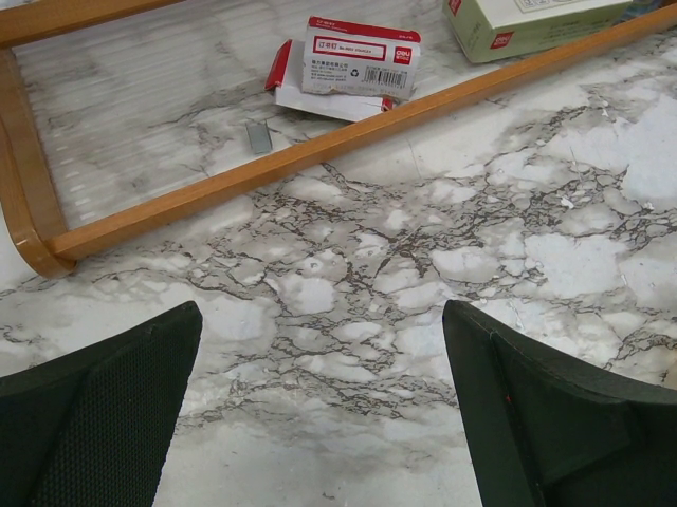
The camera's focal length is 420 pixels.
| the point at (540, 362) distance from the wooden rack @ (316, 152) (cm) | 17.4 |
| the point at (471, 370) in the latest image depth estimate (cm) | 12.1 |
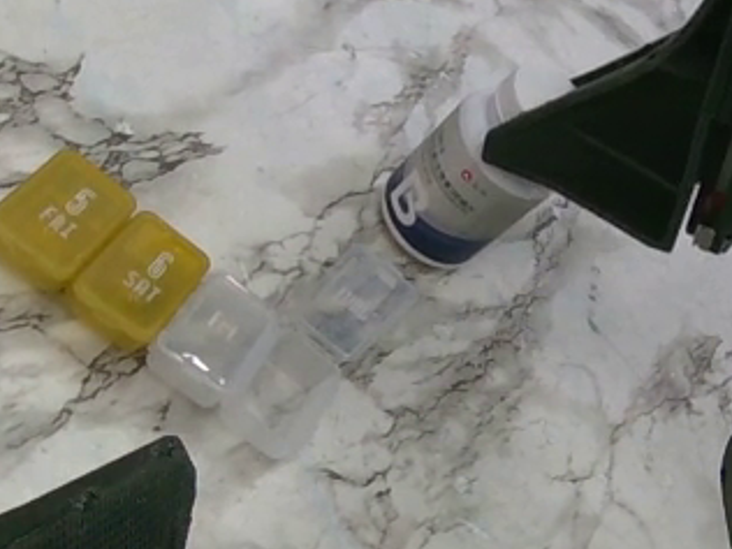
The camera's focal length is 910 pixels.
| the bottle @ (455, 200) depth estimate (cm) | 36.6 |
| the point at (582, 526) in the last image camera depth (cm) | 37.8 |
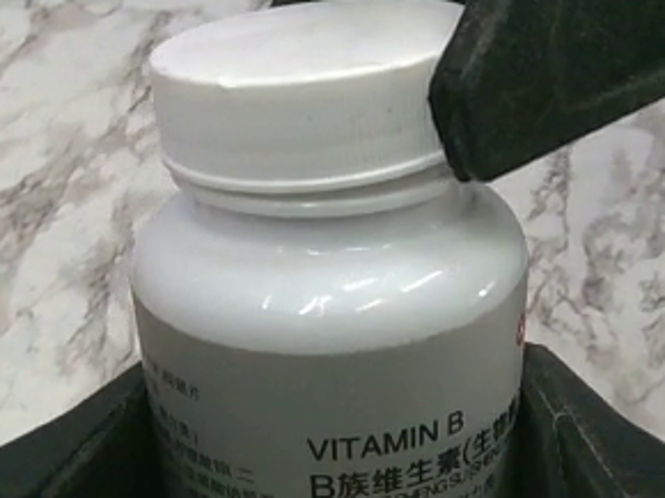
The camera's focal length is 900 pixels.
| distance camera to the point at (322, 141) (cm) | 9.0 |
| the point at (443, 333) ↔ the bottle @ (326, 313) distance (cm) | 1.3 |
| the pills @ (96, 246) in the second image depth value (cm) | 29.3 |
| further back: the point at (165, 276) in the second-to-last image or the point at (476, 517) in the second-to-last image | point at (476, 517) in the second-to-last image |
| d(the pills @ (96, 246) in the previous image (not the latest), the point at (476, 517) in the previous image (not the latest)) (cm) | 17.2 |
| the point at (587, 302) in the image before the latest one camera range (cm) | 45.2 |
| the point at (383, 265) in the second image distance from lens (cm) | 38.7 |
